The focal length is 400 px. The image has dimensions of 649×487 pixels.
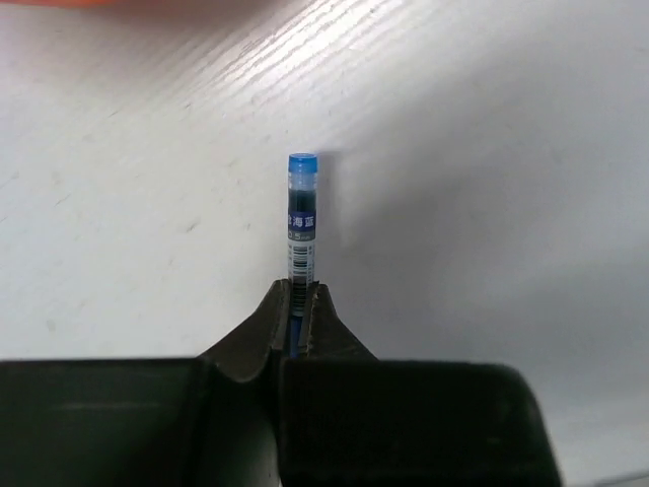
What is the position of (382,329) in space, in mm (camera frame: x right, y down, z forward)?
(29, 36, 175)

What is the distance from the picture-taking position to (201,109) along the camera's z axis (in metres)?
0.146

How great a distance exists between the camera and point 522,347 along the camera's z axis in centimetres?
16.9

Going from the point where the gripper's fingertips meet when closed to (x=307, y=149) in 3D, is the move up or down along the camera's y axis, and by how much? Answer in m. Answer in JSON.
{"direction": "up", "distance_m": 0.053}

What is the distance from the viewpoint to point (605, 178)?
0.136 metres

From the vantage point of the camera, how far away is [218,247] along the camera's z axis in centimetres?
17.0

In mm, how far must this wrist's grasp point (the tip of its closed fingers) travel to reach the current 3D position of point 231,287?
43

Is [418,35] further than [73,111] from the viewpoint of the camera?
No

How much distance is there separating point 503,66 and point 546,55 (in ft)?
0.042

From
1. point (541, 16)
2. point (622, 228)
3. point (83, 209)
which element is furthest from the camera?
point (83, 209)

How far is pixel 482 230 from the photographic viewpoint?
0.151 m

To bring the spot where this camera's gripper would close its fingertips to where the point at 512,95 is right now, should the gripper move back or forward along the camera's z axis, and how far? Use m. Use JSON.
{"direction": "back", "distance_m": 0.019}

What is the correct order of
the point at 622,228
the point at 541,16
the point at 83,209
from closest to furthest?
the point at 541,16, the point at 622,228, the point at 83,209

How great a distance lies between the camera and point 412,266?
0.527 feet

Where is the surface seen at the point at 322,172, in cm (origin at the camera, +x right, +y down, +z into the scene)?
(0.2, -2.8, 15.0)

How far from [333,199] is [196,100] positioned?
62 mm

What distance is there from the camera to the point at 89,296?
0.192 metres

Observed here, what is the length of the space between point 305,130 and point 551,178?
8.8 centimetres

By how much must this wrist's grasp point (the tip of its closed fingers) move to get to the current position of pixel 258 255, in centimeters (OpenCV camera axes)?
(-1.9, -1.3, 1.9)

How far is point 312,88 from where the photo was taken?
138 mm

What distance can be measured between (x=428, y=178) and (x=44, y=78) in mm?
150

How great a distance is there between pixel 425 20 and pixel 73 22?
0.122 meters

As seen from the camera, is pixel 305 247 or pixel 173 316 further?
pixel 173 316

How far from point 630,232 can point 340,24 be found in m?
0.126

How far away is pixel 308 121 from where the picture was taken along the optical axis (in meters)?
0.143

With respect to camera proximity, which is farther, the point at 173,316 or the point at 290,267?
the point at 173,316

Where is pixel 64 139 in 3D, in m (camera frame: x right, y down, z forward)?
(-0.102, -0.044, 0.159)
